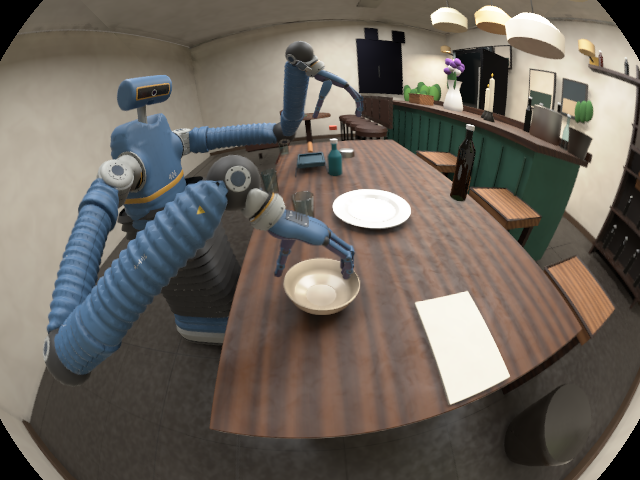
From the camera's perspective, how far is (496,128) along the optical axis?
1.006 metres

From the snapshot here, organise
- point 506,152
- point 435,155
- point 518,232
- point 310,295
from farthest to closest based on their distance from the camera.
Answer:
1. point 435,155
2. point 518,232
3. point 506,152
4. point 310,295

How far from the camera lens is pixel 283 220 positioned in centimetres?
34.0

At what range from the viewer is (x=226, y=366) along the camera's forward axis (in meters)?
0.334

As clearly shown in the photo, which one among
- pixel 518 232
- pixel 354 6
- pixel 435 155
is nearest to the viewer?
pixel 518 232

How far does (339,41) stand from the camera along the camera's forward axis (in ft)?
12.224

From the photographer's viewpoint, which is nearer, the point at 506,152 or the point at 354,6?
the point at 506,152

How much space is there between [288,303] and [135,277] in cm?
30.4

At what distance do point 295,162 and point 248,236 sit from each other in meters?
1.061

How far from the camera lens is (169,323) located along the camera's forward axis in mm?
1252

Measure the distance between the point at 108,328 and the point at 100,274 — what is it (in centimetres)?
278.6

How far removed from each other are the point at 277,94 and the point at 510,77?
16.984 ft

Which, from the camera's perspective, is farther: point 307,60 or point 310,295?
point 307,60

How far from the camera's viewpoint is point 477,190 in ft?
3.546

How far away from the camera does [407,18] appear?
286.8 centimetres

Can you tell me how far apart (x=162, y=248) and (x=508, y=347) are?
24.12 inches

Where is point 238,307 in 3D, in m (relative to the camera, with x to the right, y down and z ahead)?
(-0.178, 0.147, 0.445)

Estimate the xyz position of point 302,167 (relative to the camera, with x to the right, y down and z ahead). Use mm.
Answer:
(-85, -354, 1038)

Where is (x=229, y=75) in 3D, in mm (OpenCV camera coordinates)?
(-2219, -4033, 4046)

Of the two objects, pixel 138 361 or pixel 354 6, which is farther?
pixel 354 6

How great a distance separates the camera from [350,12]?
9.444 ft

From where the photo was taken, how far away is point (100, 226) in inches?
13.88

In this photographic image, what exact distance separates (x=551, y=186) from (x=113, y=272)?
2.082 metres
